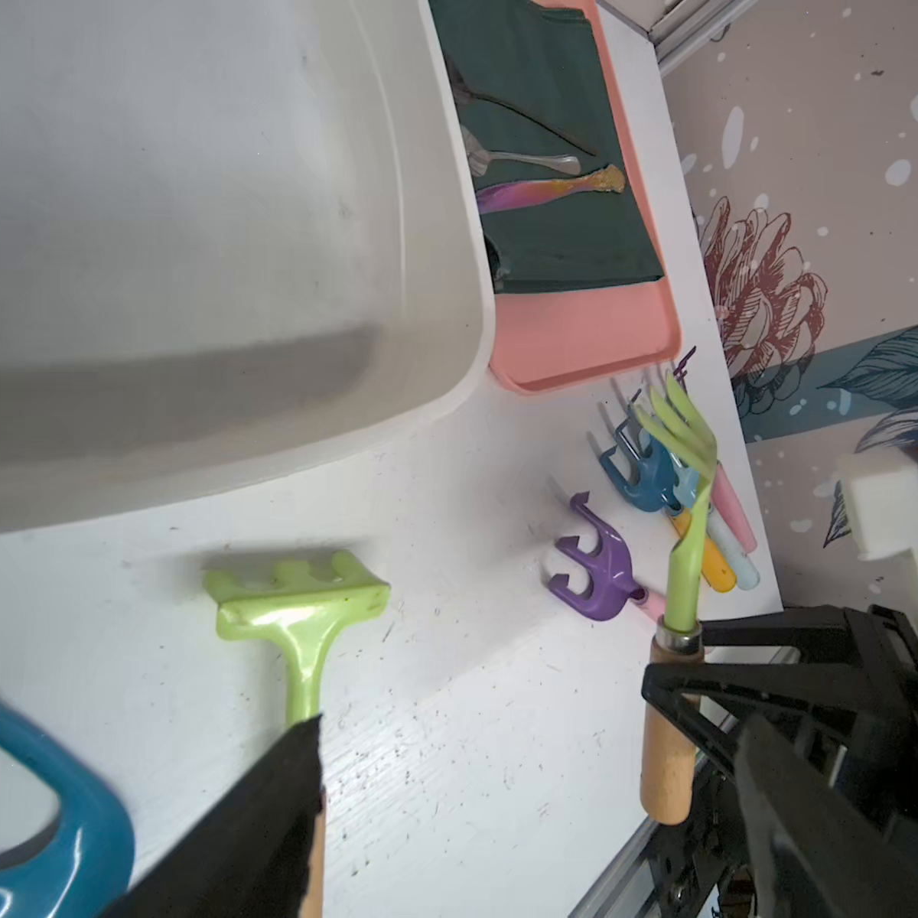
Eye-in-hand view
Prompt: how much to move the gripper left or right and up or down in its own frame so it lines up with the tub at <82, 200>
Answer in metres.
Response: Move the gripper 0.187 metres left and 0.078 metres up.

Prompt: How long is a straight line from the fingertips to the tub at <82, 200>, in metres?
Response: Looks like 0.266 metres.

